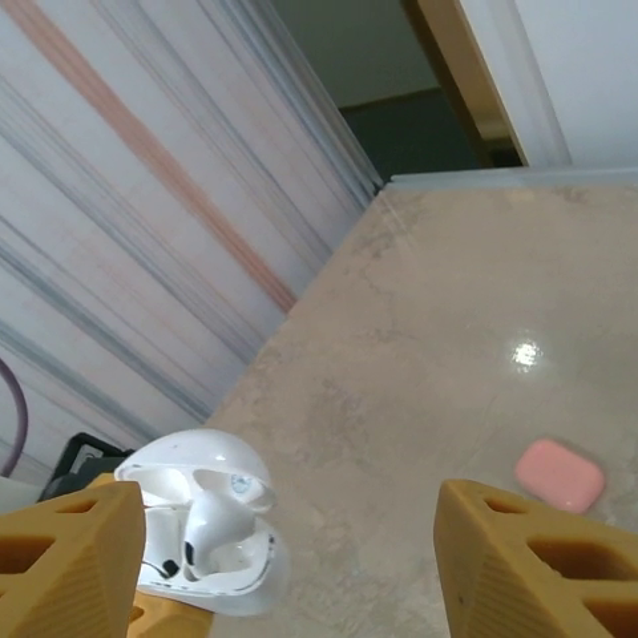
Which horizontal direction does the white earbud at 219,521 take toward the pink case at 550,472 in this image, right or left?
right
Would carrying the white earbud to the pink case at 550,472 move it farther from the camera or closer to the camera?
farther
